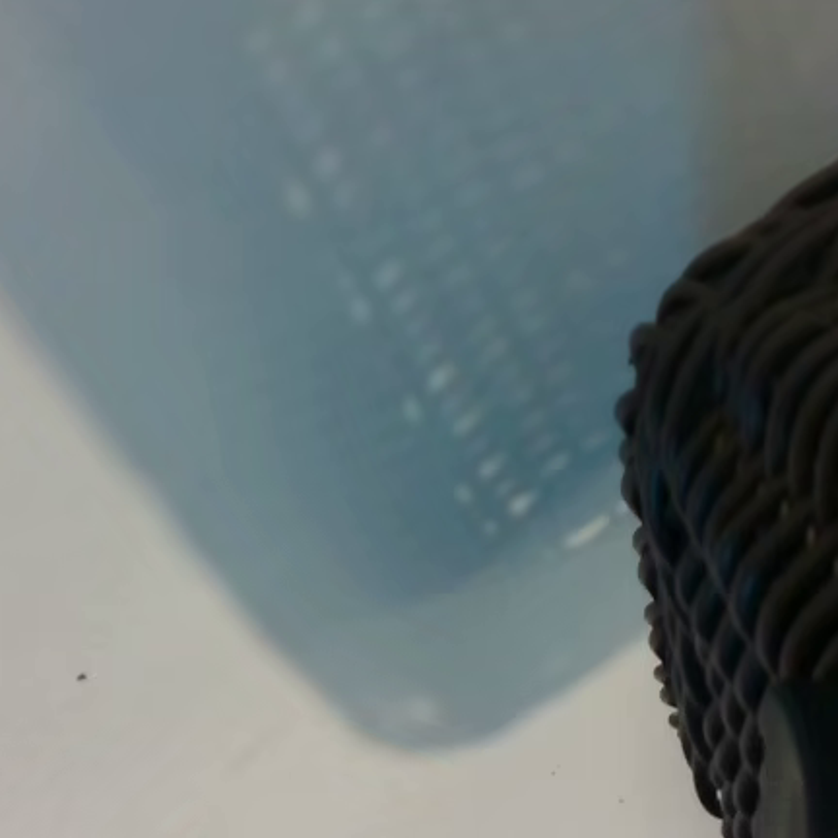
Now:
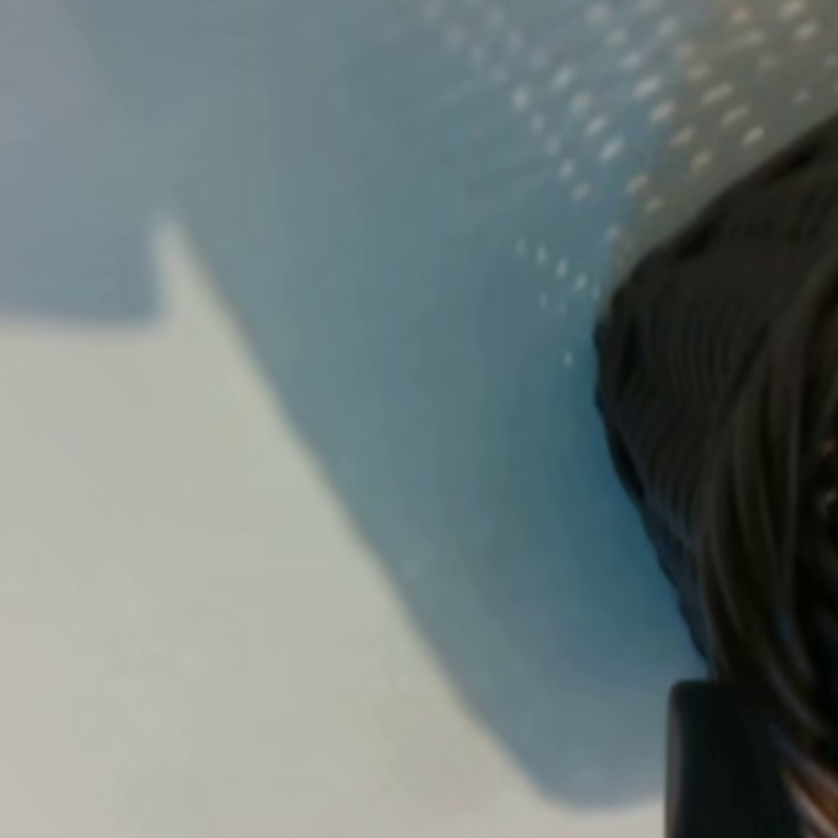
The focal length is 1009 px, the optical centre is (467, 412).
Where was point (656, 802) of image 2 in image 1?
[577, 697]
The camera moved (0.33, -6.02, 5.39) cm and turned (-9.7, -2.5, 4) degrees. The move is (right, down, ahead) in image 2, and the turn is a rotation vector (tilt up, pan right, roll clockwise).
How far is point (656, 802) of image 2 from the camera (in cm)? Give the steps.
Same point in image 1: (577, 697)
Lens distortion: small
Without the rotation = (577, 697) rotated by (9.7, 2.5, -4) degrees = (631, 511)
Shift in y = 511 − 802 = -291 px
Pixels from centre = 511 − 412 = 99 px
Depth = (focal length × move down − pixels from centre × move ahead) ÷ shift = (1009 × (-6.02) − 99 × 5.39) ÷ (-291) = (-6074.18 − 533.61) ÷ (-291) = -6607.79 ÷ (-291) = 22.7 cm
